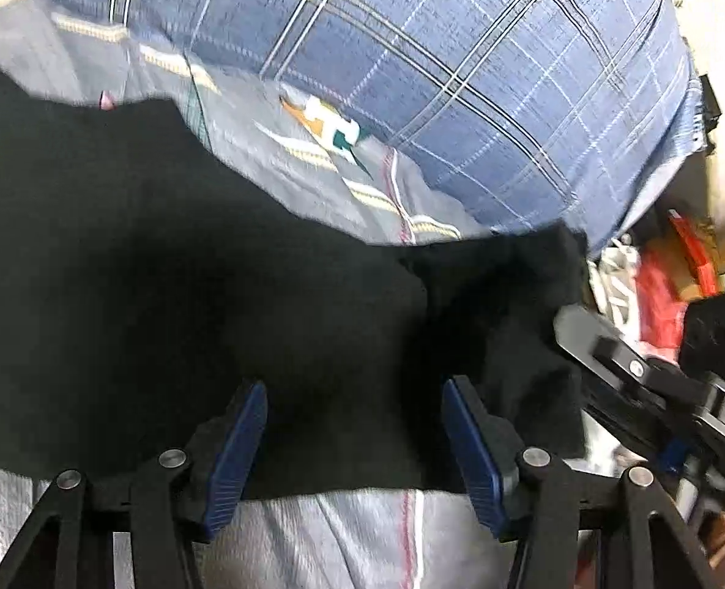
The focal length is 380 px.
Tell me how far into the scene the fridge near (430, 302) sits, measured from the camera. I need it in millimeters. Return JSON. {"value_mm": null}
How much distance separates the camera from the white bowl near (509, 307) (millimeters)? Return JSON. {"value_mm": null}
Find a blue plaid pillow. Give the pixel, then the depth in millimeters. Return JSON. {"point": [403, 8], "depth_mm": 248}
